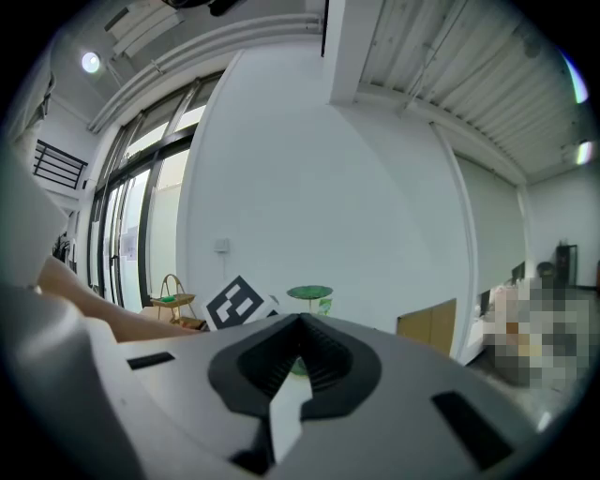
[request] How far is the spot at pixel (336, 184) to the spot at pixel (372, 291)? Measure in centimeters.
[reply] 69.1
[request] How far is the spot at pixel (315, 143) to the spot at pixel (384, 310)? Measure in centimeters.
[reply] 119.0
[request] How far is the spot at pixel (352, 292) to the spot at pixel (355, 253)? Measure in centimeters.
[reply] 23.1
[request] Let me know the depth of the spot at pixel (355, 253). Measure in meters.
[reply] 0.793
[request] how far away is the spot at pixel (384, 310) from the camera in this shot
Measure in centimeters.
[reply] 75.7
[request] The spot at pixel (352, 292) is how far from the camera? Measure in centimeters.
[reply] 77.1
